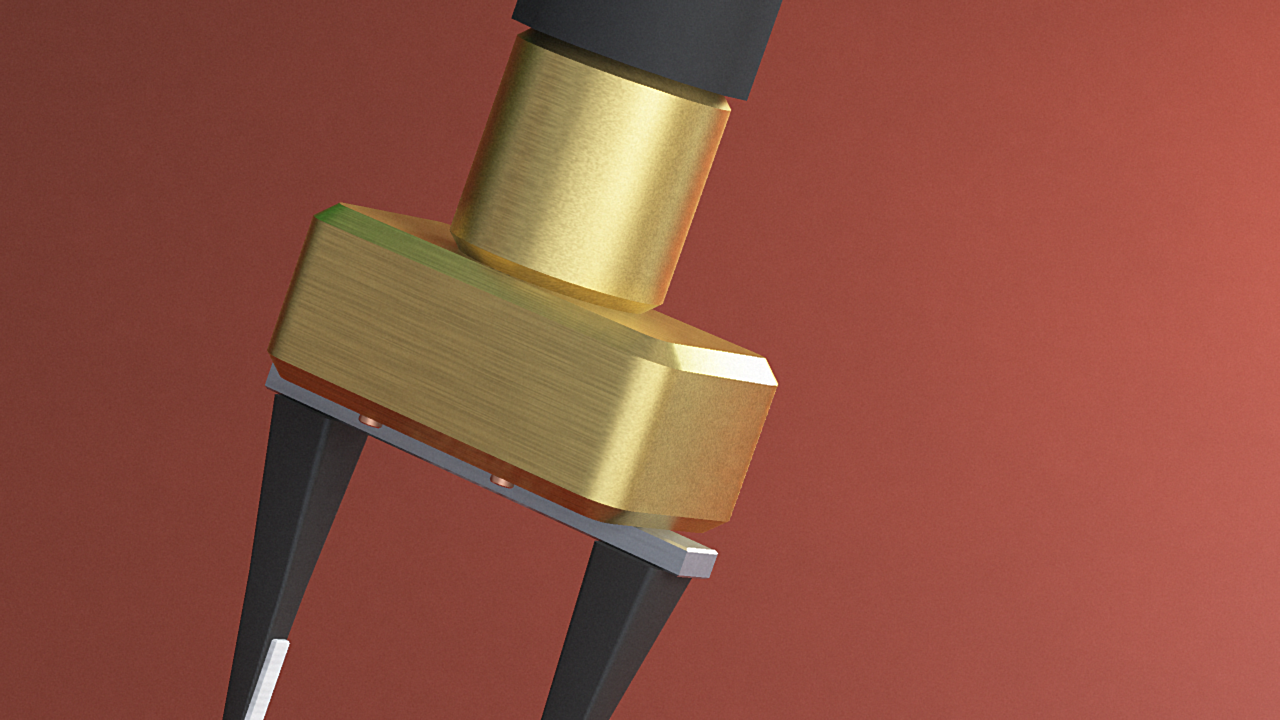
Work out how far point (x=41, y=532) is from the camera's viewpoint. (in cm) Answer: roughly 151 cm
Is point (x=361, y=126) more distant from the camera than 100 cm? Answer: yes
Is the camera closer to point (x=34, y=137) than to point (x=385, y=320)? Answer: no
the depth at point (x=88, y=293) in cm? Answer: roughly 161 cm
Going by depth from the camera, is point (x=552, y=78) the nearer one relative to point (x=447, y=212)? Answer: yes
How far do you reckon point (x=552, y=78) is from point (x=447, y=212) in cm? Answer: roughly 78 cm
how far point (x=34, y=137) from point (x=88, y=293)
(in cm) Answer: roughly 9 cm
